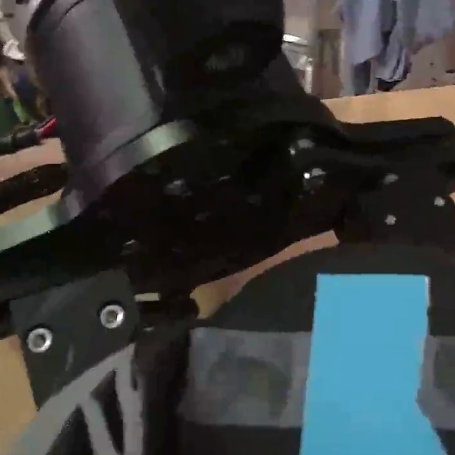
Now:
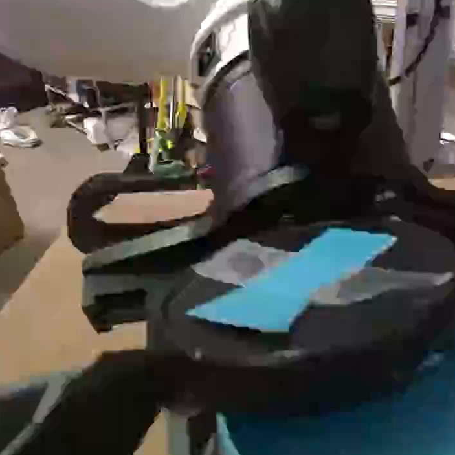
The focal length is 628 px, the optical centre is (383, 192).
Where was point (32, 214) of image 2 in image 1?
out of view
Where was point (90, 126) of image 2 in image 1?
out of view
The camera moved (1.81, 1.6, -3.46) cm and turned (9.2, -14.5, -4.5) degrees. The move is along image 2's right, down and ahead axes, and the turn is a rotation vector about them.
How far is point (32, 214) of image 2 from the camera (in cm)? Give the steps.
Same point in image 1: out of view, so can't triangulate
Depth by eye ~ 229.9 cm
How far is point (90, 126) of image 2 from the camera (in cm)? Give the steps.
Same point in image 1: out of view, so can't triangulate
Depth by eye ~ 306.8 cm
